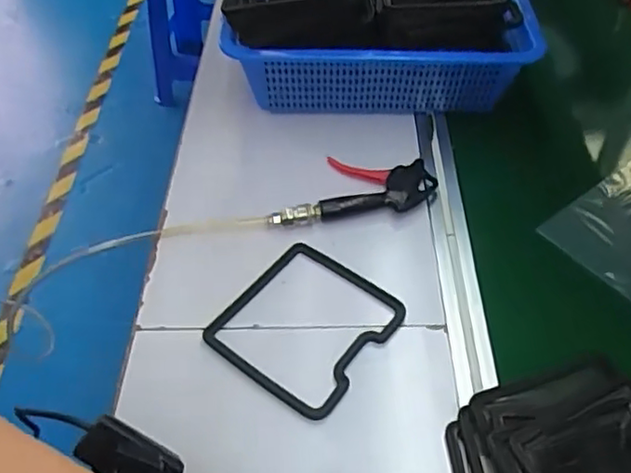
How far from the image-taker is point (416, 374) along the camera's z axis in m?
0.587

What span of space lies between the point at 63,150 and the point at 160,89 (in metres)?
0.314

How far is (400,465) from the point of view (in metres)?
0.539

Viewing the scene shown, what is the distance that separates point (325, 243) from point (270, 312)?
124mm

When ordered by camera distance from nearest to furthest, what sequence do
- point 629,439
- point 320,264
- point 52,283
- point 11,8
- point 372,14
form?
point 629,439, point 320,264, point 372,14, point 52,283, point 11,8

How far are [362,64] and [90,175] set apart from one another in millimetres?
1228

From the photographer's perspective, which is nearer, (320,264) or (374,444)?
(374,444)

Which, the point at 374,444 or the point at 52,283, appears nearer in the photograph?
the point at 374,444

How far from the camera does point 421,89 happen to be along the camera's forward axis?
30.80 inches

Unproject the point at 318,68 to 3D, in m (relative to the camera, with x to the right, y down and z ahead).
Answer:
(0.003, -0.197, 0.740)

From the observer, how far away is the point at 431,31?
738mm

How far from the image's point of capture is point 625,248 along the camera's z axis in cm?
69.8

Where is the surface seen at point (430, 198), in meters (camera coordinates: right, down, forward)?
(0.131, -0.043, 0.717)

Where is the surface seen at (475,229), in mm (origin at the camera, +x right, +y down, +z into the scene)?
(213, -9, 841)

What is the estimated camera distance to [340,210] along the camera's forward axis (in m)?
0.706

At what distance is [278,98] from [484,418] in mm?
451

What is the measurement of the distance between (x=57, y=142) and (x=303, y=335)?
1.455 meters

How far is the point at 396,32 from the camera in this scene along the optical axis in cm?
74.6

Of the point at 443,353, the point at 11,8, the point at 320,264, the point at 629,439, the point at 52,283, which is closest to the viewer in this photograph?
the point at 629,439

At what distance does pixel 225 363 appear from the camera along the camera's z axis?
1.998 feet

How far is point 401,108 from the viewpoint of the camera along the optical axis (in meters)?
0.830

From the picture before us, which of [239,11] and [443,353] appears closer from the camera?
[443,353]

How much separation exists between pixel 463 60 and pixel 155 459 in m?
0.524
